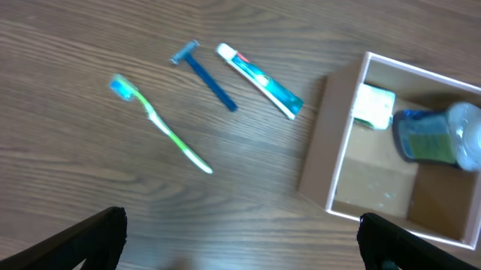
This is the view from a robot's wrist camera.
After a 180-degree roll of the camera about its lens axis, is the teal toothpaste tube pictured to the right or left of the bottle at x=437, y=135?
right
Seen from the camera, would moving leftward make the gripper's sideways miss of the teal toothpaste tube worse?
yes
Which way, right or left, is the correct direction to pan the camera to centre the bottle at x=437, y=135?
right
